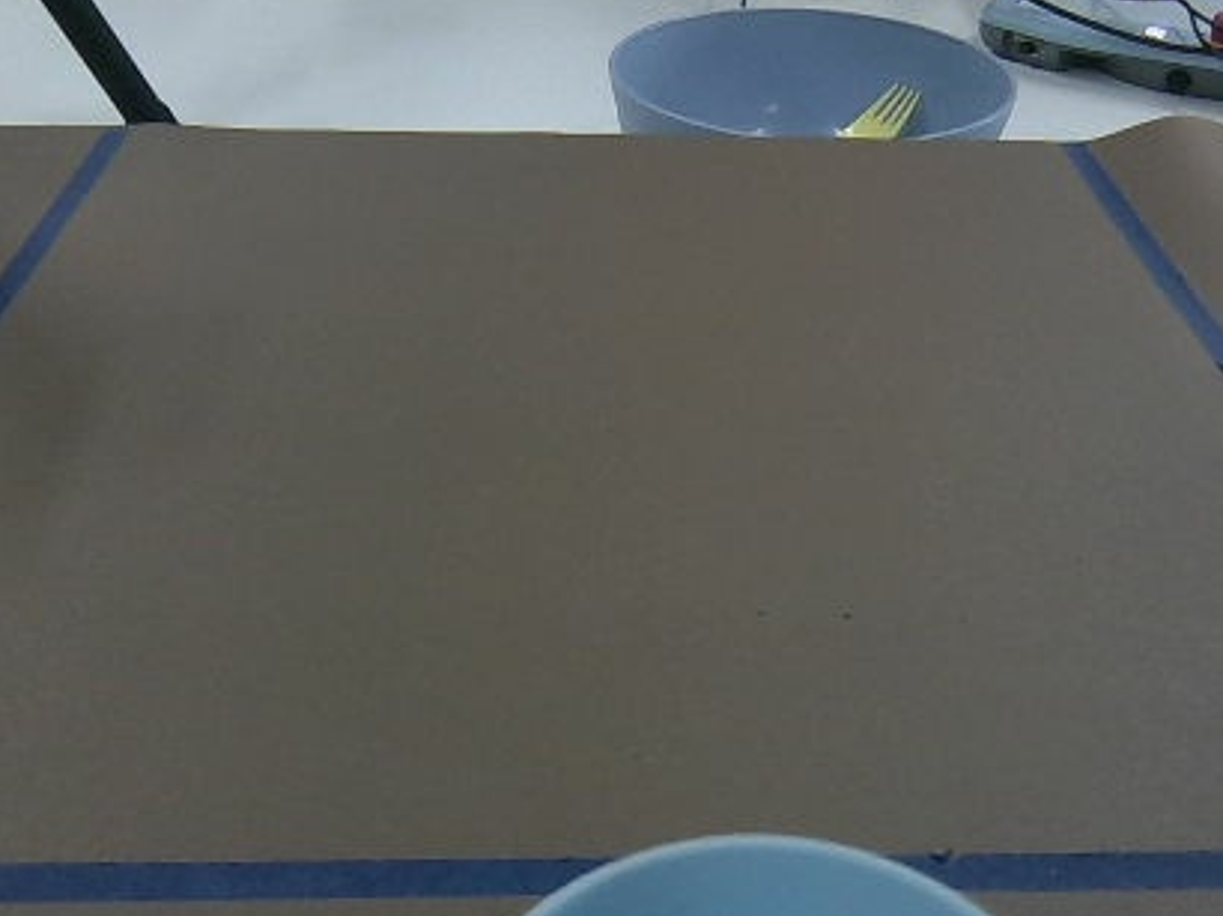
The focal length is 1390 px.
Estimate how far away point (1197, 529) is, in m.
0.38
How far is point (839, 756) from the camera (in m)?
0.30
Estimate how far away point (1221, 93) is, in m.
0.93
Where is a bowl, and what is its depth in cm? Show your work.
Location: (765, 70)
Edges: (609, 70), (1006, 76)
Size in pixels = √((1006 - 609)² + (76 - 70)²) = 397 px
True size ≈ 19.7 cm
Distance from the camera = focal length · true size / size in pixels = 1390 · 19.7 / 397 = 69.0 cm
